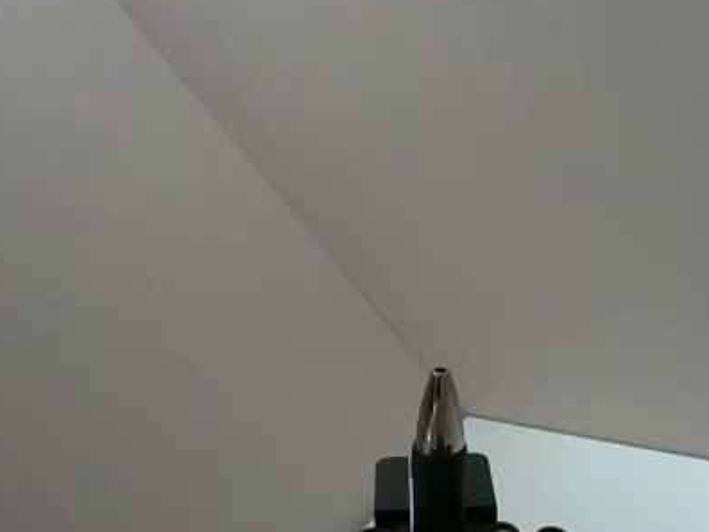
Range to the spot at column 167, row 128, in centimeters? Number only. 78.9
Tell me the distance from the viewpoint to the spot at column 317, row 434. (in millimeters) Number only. 810
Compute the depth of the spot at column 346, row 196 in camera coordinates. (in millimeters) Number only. 682
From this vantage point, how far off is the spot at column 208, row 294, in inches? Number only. 30.9
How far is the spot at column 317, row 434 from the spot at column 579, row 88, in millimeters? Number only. 563
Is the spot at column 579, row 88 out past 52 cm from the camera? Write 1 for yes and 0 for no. 0
